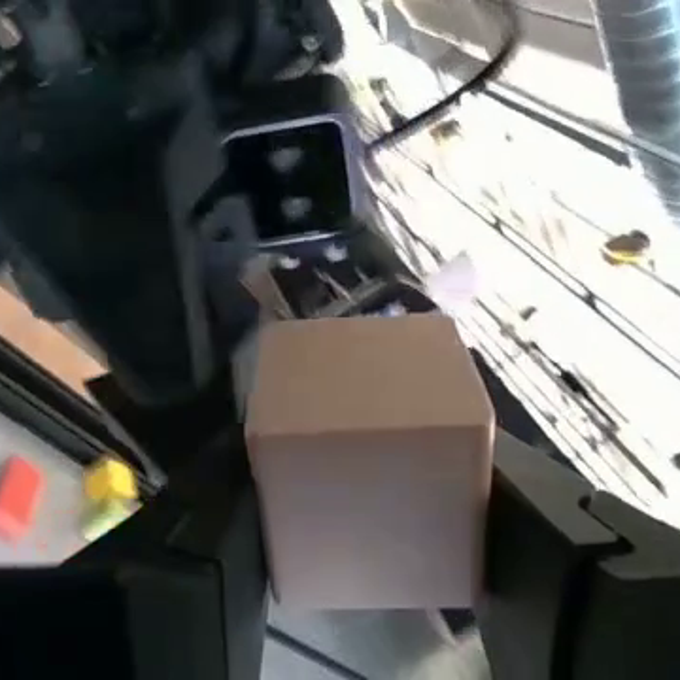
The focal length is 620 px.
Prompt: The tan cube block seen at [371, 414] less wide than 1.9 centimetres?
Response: no

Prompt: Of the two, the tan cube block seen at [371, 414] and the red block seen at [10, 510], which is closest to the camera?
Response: the tan cube block

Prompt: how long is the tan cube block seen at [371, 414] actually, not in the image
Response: around 4.3 centimetres

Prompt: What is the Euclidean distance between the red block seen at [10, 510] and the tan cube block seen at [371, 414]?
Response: around 43.5 centimetres

